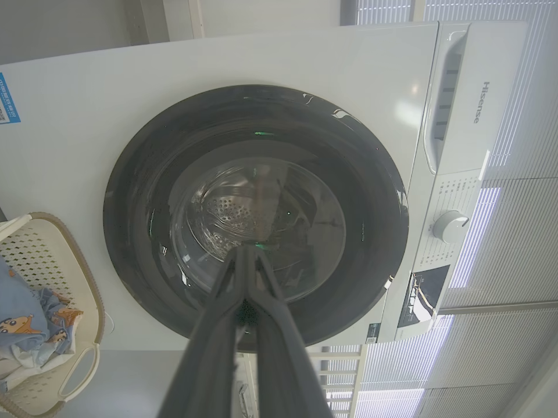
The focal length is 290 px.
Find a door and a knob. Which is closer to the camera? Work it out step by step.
Door: pixel (142, 168), depth ≈ 39.5 cm
Knob: pixel (450, 227), depth ≈ 44.4 cm
Comparison: 39.5 < 44.4
Closer to the camera: door
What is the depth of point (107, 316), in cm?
58.1
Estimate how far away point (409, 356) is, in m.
1.985
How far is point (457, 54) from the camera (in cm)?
34.2
